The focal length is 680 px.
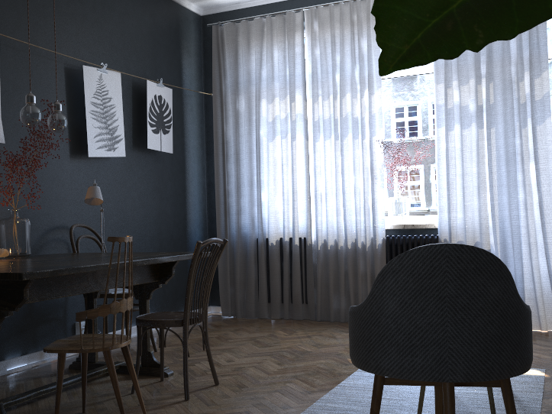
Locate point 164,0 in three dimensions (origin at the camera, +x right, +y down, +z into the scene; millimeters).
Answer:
(-1002, -1855, 6058)

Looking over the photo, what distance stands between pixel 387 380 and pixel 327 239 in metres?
3.49

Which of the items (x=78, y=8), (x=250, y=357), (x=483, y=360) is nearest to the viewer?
(x=483, y=360)

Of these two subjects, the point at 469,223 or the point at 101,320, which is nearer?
the point at 101,320

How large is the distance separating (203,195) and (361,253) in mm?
1701

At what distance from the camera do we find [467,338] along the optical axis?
2232mm

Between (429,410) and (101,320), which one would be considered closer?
(429,410)

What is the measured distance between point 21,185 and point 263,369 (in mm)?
1812

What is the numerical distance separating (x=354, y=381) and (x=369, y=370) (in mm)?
1399

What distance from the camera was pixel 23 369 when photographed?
165 inches

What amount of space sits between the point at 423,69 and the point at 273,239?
1.99m

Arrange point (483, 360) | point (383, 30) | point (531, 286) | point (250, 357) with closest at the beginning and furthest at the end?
point (383, 30) → point (483, 360) → point (250, 357) → point (531, 286)

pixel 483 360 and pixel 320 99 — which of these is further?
pixel 320 99

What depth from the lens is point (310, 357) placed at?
175 inches

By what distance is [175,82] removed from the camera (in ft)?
20.3

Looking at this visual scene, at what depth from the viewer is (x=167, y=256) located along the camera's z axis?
363 centimetres

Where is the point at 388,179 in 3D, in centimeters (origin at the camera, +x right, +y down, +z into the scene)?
(97, -23, 596)

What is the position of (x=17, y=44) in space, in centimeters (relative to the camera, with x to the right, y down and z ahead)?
(-168, -106, 432)

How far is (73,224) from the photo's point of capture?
4.63 m

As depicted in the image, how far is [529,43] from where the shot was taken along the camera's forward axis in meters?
5.36

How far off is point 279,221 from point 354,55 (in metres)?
1.60

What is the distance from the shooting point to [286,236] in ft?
20.2

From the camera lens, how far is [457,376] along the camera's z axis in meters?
2.24
